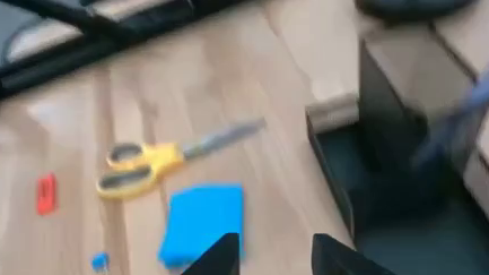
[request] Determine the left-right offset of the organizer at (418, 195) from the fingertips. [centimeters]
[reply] 13 cm right
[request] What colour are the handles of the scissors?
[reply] Yellow and black
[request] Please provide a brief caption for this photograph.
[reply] Scissors and several small items rest on a wooden surface beside a dark container.
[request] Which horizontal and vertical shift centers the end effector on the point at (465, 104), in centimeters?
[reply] 13 cm right / 2 cm up
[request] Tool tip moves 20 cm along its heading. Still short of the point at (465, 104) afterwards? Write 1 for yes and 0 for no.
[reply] 0
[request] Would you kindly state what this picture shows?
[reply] The picture shows a blurry view of a light wooden surface holding a pair of scissors, a bright blue item, a small red object and a small blue object, with a dark open container to the right and dark gripper tips at the bottom edge.
